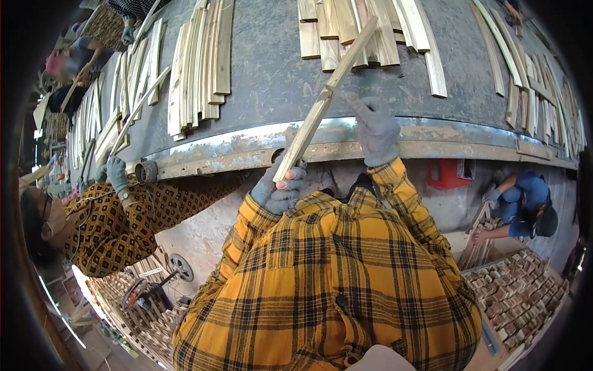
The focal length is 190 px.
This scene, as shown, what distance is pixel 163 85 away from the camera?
0.474 meters

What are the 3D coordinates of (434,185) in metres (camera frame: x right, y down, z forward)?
(0.922, -0.061, 1.094)

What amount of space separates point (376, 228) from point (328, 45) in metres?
0.454

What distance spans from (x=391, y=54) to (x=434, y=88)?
0.145m

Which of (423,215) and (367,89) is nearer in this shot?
(423,215)

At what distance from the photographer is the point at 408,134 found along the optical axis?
16.13 inches

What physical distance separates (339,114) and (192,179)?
0.768 metres

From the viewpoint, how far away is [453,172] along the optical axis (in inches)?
34.76

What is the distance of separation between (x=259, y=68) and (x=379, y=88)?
0.323 m

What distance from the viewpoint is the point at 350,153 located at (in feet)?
1.435

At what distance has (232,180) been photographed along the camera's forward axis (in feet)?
3.930

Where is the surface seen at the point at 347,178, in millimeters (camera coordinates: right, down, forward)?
(302, -105, 1246)

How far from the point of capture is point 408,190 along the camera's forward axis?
0.313 metres

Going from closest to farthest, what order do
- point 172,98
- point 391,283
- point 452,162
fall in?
point 391,283, point 172,98, point 452,162

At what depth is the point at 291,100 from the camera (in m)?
0.444

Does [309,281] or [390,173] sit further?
[390,173]

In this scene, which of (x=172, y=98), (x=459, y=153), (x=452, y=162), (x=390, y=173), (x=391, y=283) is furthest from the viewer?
(x=452, y=162)

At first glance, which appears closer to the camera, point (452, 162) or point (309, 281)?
point (309, 281)

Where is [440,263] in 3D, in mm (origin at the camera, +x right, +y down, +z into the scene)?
(211, 105, 217)

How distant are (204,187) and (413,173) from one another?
54.29 inches

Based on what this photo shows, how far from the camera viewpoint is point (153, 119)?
51.1cm

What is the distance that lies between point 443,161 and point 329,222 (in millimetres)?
1045

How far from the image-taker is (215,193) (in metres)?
0.976
